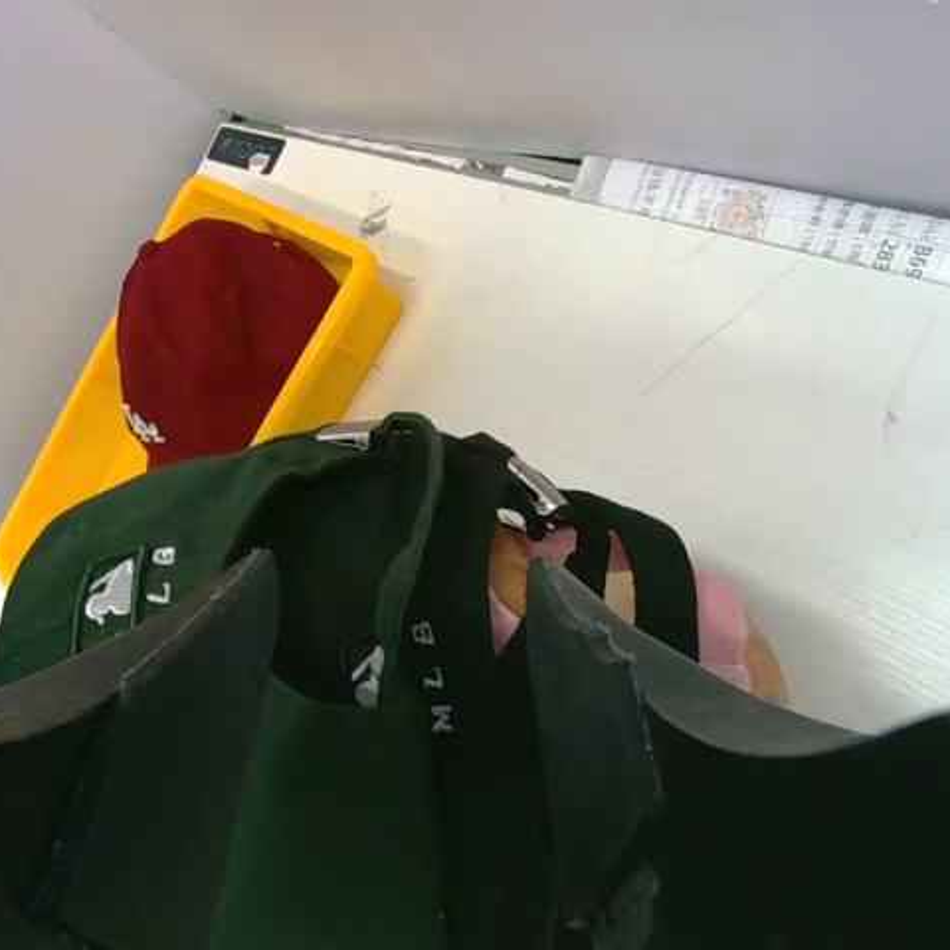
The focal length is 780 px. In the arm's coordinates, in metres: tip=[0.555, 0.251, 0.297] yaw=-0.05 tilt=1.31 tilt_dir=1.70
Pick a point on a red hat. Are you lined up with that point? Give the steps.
Red hat: pixel (222, 301)
Going straight down, the gripper lands at: (489, 606)
Gap right in the image: about -0.284 m
Gap up in the image: about 0.272 m
Image right, in the arm's axes = (cos(yaw), sin(yaw)) = (cos(-0.05), sin(-0.05)) = (0.999, -0.050)
Image up, in the arm's axes = (-sin(yaw), cos(yaw)) = (0.050, 0.999)
Move = gap right * image right + gap up * image up = -0.284 * (0.999, -0.050) + 0.272 * (0.050, 0.999) = (-0.270, 0.286) m
New position = tip + move = (0.555, 0.251) + (-0.270, 0.286) = (0.285, 0.537) m
Length of the move = sqrt((-0.270)^2 + 0.286^2) = 0.393 m
Lined up (within 0.02 m)? 0.393 >= 0.02, so no
